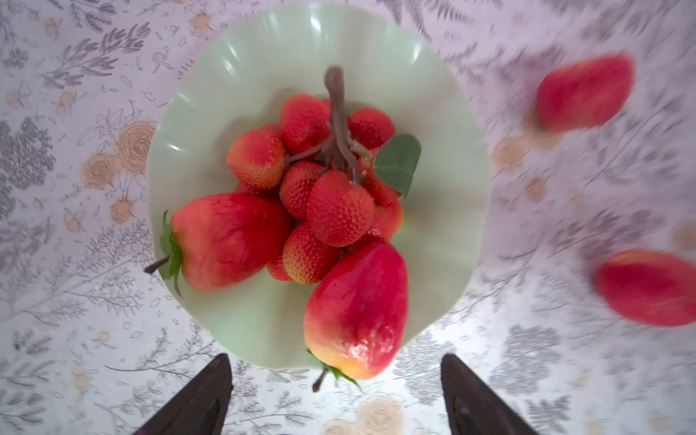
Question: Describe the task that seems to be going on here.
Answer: A gripper seems to be moving fruit into or out of a pale green bowl.

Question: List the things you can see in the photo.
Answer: Pale green bowl, bunch of bumpy red fruits, larger smooth red fruits, green leaf, floral cloth, dark gripper fingers

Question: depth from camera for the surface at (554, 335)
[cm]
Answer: 22cm

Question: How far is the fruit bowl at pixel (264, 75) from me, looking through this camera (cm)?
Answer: 17cm

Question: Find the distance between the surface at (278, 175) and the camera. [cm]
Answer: 16cm

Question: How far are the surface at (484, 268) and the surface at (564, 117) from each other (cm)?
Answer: 13cm

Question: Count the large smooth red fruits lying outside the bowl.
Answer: There are two large smooth red fruits outside the bowl.

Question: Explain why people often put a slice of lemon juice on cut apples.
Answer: Lemon juice slows the browning of the cut apple flesh.

